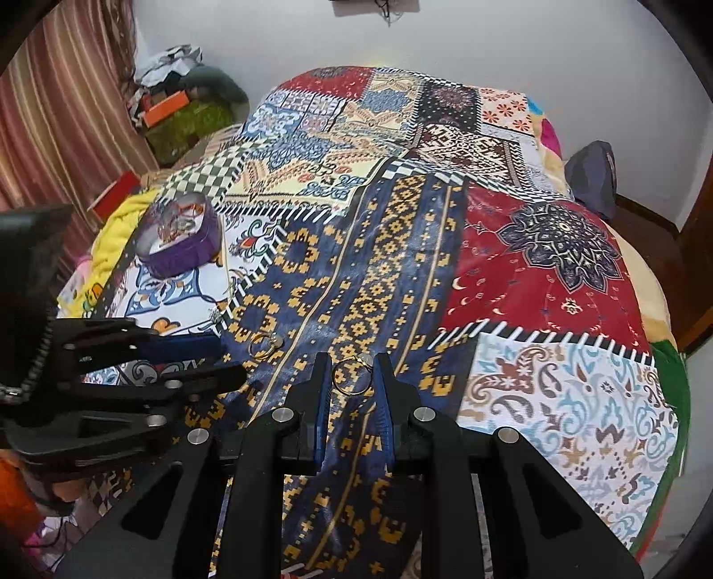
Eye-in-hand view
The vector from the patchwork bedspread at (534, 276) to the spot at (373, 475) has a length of six inches.
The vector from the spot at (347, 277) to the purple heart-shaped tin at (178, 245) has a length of six inches.
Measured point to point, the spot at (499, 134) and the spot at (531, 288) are twenty inches apart.
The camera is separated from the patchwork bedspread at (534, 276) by six inches.
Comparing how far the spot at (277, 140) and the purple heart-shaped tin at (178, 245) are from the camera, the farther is the spot at (277, 140).
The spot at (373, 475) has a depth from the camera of four inches.
